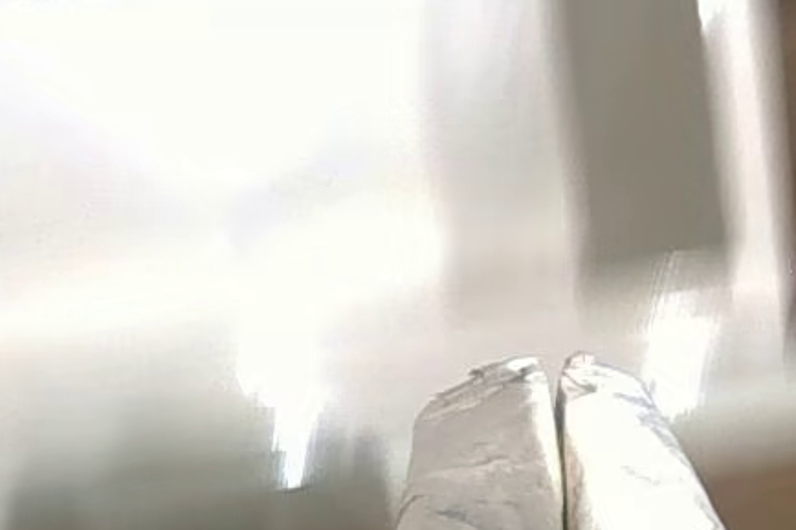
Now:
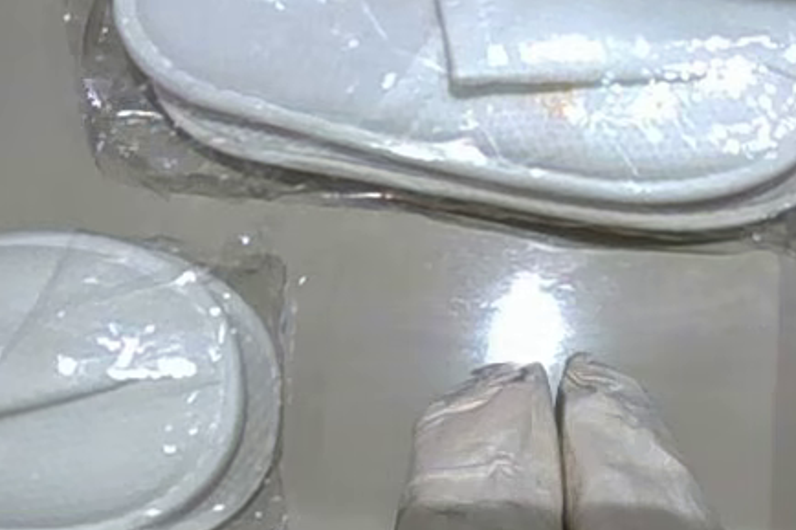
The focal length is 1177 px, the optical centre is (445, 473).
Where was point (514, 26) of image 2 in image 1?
out of view
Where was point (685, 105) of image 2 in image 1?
out of view
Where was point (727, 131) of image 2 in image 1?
out of view
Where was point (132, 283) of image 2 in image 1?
out of view
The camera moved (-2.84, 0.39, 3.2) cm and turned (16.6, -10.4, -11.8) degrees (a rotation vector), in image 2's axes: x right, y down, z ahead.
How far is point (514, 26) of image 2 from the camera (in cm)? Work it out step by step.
Same point in image 1: out of view, so can't triangulate
Estimated depth ≈ 39.7 cm
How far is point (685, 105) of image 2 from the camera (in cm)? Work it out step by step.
Same point in image 1: out of view, so can't triangulate
Estimated depth ≈ 40.0 cm
